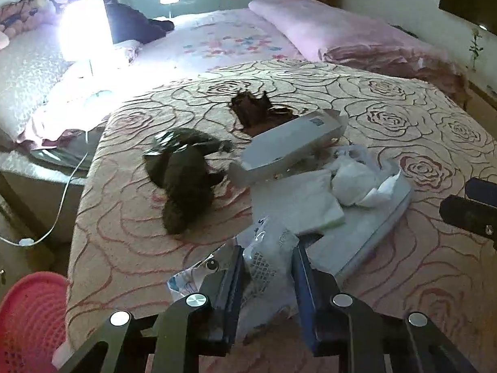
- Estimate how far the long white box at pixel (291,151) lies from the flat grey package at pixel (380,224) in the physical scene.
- Around 8.2 cm.
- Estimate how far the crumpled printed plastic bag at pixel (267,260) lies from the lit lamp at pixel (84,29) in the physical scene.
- Around 79.7 cm.
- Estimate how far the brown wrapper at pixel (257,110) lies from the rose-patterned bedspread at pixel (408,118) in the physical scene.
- Around 22.2 cm.
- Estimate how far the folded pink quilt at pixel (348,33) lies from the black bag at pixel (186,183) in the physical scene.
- Around 87.1 cm.
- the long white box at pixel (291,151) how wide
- Around 3.3 cm.
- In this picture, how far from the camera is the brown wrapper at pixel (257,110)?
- Around 22.9 cm.
